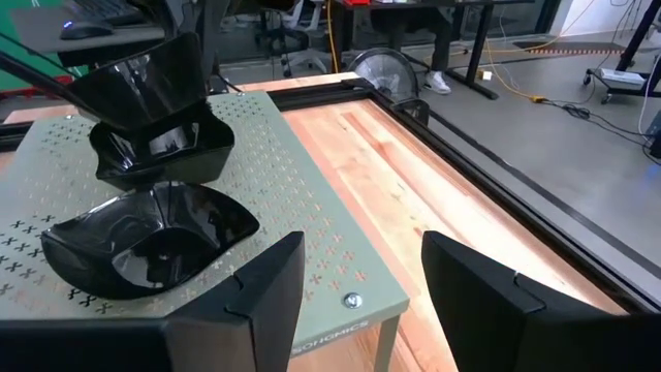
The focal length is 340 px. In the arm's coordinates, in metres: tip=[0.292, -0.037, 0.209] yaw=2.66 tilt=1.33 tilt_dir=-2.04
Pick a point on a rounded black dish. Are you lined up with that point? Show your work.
Rounded black dish: at (138, 244)
Going straight down, the gripper lands at: (364, 358)
Offset right in the image ≈ -0.125 m
Offset up in the image ≈ 0.056 m
Image right, in the arm's axes = (cos(yaw), sin(yaw)) = (cos(2.66), sin(2.66)) = (-0.886, 0.463)
Image up, in the arm's axes = (-sin(yaw), cos(yaw)) = (-0.463, -0.886)
Move = offset right × image right + offset up × image up = -0.125 × (-0.886, 0.463) + 0.056 × (-0.463, -0.886) = (0.085, -0.107) m
New position = tip + move = (0.292, -0.037) + (0.085, -0.107) = (0.377, -0.144) m
Distance to move = √(0.085² + (-0.107)²) = 0.137 m
Lined up (within 0.02 m)? 0.137 ≥ 0.02, so no
